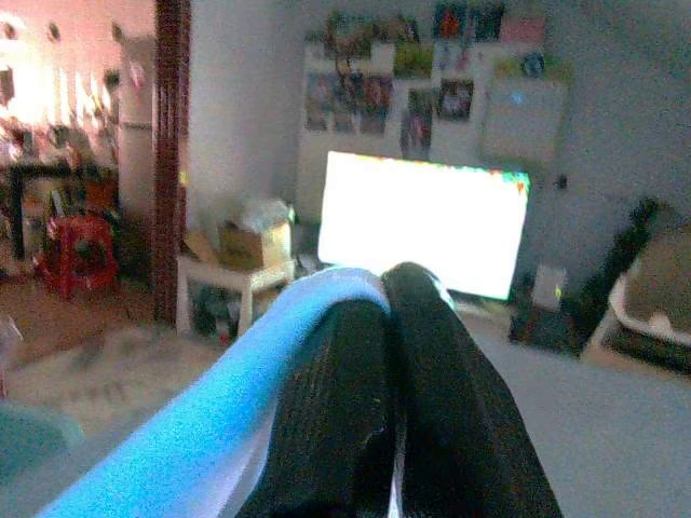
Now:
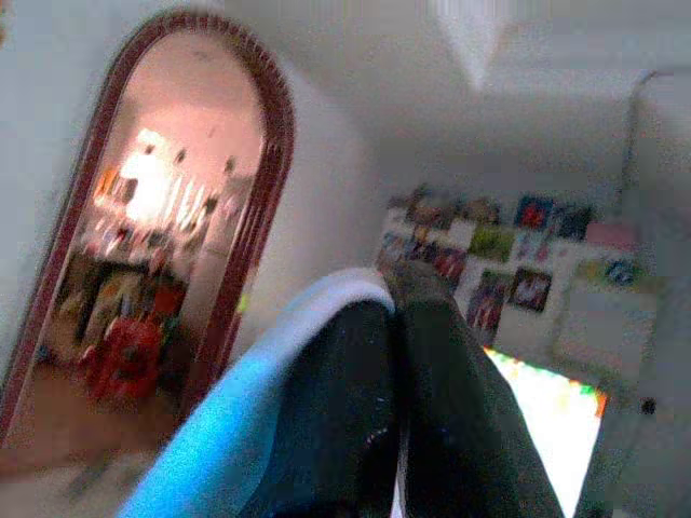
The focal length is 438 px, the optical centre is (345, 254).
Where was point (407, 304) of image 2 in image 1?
on the gripper
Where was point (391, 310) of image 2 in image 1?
on the gripper
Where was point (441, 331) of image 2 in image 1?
on the gripper
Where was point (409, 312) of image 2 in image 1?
on the gripper
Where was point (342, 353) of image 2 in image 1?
on the gripper
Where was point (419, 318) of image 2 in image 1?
on the gripper
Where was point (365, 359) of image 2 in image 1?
on the gripper
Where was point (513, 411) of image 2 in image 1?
on the gripper
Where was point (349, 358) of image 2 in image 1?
on the gripper
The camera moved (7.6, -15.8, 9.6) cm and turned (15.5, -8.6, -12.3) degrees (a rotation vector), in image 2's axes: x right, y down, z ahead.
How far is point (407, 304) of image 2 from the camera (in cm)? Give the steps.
In image 1: it moves with the camera, so can't triangulate
Estimated depth ≈ 7.5 cm
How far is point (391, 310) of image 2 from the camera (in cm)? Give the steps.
In image 1: it moves with the camera, so can't triangulate
Estimated depth ≈ 7.7 cm
